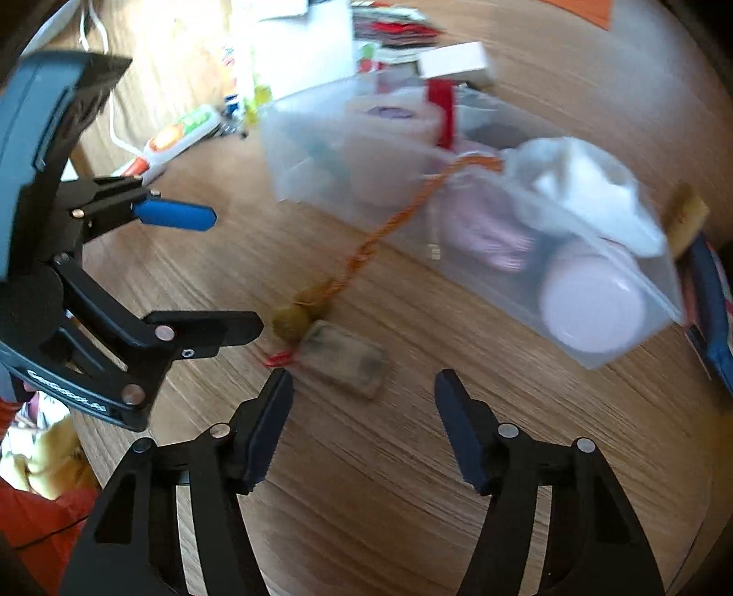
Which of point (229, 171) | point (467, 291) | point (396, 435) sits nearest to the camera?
point (396, 435)

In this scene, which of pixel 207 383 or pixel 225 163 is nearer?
pixel 207 383

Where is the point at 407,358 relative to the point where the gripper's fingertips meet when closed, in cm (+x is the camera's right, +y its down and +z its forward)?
(2.0, -1.2, 0.3)

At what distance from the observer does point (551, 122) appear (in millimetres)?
211

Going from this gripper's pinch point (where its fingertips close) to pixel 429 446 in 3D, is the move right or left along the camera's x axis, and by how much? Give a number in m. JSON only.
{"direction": "right", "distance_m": 0.028}

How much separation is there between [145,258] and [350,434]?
20.3 centimetres

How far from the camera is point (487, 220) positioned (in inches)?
4.39

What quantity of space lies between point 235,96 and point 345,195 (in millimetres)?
281

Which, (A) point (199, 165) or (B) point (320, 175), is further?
(A) point (199, 165)

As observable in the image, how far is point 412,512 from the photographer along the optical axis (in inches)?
3.72

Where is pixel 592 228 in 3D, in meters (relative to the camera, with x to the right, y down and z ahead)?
(0.108, -0.038, 0.096)

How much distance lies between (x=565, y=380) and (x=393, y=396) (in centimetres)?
9.9

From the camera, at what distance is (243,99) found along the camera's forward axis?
25.9 centimetres

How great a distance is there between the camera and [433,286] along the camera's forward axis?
0.154 m

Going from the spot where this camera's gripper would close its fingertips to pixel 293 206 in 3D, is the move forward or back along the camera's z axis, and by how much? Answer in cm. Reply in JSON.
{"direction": "forward", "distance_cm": 6.1}

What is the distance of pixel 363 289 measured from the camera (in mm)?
153

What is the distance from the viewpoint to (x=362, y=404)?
12.1cm

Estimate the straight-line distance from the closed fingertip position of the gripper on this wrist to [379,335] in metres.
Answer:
0.025

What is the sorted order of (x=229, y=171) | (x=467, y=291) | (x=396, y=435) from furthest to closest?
(x=229, y=171)
(x=467, y=291)
(x=396, y=435)

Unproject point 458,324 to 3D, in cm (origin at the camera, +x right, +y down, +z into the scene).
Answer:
(5.0, 0.9, 14.2)

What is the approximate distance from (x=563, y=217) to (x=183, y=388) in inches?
7.74

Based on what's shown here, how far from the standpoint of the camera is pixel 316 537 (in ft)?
0.290

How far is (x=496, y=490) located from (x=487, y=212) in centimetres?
10.5

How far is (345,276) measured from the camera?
0.499 feet

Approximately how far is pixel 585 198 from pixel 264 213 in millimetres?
199

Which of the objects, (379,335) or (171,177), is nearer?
(379,335)

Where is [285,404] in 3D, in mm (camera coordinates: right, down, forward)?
(-30, 37, 101)
